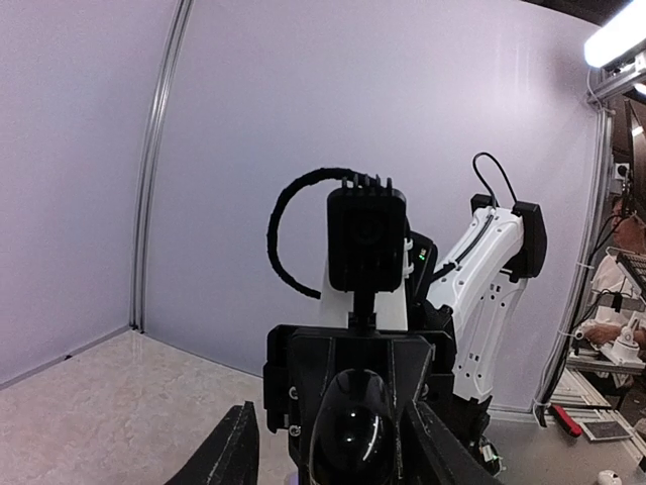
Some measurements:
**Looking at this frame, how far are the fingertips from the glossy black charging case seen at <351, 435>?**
13 millimeters

